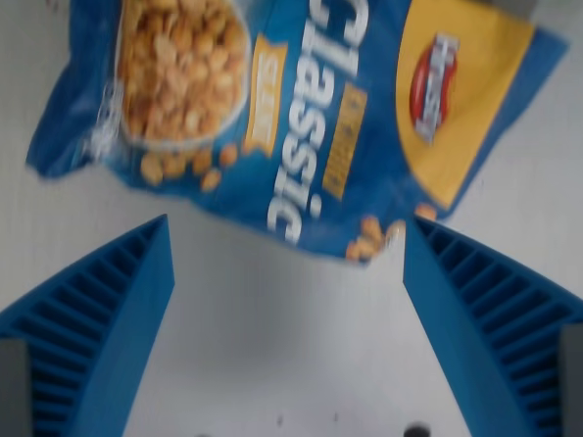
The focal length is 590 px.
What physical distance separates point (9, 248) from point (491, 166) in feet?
0.88

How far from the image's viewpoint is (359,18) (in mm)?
272

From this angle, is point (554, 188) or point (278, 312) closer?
point (554, 188)

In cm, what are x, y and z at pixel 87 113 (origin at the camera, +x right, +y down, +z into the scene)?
(-9.0, -4.7, 26.4)

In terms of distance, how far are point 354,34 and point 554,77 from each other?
10.7 cm

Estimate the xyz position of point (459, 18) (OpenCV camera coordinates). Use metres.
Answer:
(0.074, -0.089, 0.266)

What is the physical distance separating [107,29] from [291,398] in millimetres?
241

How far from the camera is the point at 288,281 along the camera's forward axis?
13.46 inches

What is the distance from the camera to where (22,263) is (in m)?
0.34

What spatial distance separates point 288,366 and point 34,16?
0.24 m

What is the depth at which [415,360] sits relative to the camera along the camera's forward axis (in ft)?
1.20

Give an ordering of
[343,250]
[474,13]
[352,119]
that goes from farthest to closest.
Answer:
[343,250] > [352,119] > [474,13]

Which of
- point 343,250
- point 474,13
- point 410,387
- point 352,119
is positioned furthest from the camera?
point 410,387

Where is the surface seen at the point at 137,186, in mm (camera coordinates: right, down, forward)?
(-81, -17, 314)

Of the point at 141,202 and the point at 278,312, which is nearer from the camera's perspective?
the point at 141,202

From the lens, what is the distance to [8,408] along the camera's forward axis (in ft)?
0.28

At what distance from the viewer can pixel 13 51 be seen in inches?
11.58

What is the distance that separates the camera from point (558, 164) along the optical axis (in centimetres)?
31.6

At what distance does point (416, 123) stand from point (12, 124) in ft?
0.67

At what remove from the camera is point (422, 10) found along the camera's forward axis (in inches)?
10.52

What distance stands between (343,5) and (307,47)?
0.080 ft

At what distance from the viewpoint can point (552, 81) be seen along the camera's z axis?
30.2 cm
